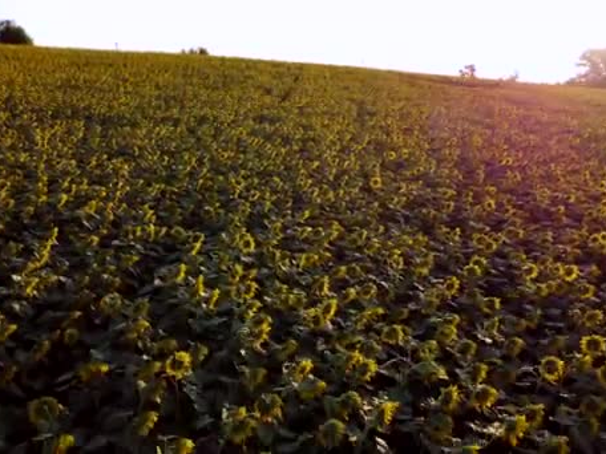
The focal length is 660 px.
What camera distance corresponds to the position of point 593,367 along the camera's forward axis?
11.8ft

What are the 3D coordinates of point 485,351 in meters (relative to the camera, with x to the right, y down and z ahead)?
(0.99, 0.67, 3.57)

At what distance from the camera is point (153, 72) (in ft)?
62.3

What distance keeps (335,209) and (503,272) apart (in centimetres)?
176

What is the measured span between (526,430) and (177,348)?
1.65 meters

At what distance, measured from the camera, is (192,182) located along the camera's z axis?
670 centimetres

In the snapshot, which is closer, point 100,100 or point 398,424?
point 398,424

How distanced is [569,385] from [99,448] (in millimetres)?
2331

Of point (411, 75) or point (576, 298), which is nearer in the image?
point (576, 298)

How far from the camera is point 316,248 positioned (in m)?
4.70

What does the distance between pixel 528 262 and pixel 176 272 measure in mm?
2638

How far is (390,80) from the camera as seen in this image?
23297mm

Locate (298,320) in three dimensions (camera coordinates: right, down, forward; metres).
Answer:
(-0.03, 0.51, 3.57)

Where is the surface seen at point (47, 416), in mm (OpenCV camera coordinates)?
(-1023, 758, 2639)

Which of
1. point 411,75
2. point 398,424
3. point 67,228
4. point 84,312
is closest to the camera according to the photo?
point 398,424

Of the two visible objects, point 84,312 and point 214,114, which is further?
point 214,114

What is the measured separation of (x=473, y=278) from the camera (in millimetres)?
4570

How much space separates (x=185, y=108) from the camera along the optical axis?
12.5 m

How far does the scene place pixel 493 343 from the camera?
3.74 m

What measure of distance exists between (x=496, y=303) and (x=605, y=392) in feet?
3.08

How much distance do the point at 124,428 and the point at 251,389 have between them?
0.55 m

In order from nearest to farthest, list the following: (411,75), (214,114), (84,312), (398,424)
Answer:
(398,424) → (84,312) → (214,114) → (411,75)

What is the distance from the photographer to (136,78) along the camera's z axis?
17.0 m
